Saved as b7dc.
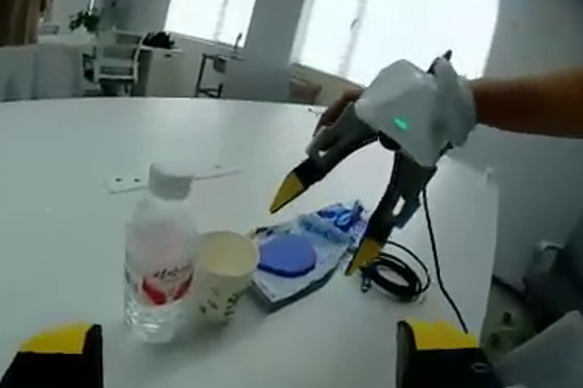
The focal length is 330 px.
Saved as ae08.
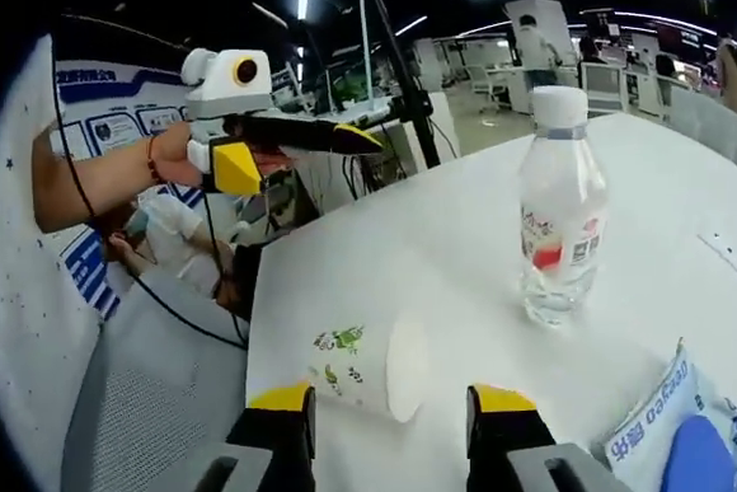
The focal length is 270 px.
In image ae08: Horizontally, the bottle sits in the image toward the right.
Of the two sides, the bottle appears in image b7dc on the left.
